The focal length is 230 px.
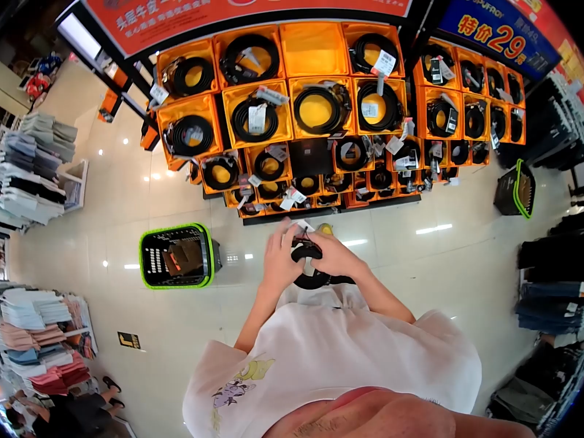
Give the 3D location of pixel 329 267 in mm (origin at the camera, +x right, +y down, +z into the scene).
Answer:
(79, 102, 459)

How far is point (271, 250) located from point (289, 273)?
63 millimetres

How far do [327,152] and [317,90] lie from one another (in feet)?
0.99

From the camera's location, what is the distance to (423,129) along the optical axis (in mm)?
506

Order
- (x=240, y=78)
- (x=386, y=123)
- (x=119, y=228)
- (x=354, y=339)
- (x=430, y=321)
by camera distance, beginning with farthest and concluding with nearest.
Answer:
1. (x=119, y=228)
2. (x=386, y=123)
3. (x=240, y=78)
4. (x=430, y=321)
5. (x=354, y=339)

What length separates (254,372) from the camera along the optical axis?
263 mm

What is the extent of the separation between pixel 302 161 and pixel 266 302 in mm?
532

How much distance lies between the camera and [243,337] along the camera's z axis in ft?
1.48

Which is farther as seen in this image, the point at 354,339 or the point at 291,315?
the point at 291,315

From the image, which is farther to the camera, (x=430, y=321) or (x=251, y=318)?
(x=251, y=318)

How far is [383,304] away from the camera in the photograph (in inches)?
16.94

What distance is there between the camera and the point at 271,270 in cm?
46.5

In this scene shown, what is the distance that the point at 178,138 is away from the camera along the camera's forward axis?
461 mm

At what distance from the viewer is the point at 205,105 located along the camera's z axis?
45.4 centimetres

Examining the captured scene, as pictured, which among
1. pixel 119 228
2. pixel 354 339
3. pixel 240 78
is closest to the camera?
pixel 354 339

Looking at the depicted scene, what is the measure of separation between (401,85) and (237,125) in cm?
43.1

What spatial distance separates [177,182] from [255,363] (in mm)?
1864

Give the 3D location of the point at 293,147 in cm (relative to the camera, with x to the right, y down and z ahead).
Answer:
(0.6, -24.4, 74.0)

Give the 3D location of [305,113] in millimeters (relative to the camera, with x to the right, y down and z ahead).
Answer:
(38, -277, 548)

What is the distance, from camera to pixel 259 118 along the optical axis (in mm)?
486

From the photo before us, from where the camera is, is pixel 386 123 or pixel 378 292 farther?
pixel 386 123

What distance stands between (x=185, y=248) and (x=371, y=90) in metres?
1.41

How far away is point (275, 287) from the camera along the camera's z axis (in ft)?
1.51
